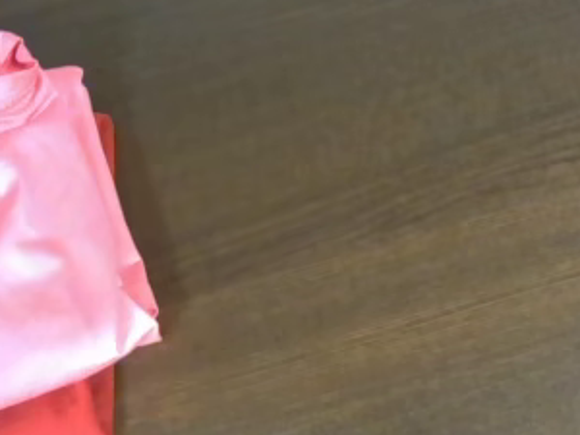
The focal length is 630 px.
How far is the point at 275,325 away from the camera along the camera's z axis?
370 millimetres

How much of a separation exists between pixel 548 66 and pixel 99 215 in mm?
305

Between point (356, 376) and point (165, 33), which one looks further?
point (165, 33)

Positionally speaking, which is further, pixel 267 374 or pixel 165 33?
pixel 165 33

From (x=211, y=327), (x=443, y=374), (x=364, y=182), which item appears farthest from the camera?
(x=364, y=182)

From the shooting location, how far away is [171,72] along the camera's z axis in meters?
0.467

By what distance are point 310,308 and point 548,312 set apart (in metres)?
0.138

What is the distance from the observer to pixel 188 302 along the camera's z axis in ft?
1.265

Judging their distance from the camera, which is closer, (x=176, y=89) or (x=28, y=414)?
(x=28, y=414)

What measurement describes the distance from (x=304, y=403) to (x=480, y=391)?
0.322ft

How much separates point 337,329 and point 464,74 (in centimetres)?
19.7

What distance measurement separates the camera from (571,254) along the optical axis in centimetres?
35.8

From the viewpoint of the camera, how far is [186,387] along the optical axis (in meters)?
0.362

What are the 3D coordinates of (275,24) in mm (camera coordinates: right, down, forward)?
(-9, -140, 472)

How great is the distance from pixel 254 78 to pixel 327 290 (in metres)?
0.168

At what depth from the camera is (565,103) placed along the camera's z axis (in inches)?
15.85

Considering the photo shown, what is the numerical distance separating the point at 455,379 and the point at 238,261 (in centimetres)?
14.8

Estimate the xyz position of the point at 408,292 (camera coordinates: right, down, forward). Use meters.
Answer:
(0.070, 0.045, 0.364)

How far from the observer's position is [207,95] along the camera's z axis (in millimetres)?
453

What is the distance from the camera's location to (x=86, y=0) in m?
0.513

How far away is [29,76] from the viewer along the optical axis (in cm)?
39.6

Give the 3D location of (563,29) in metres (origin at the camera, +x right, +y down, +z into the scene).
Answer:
(0.190, -0.130, 0.428)

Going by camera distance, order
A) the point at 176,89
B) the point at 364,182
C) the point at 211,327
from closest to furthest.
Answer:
the point at 211,327 < the point at 364,182 < the point at 176,89
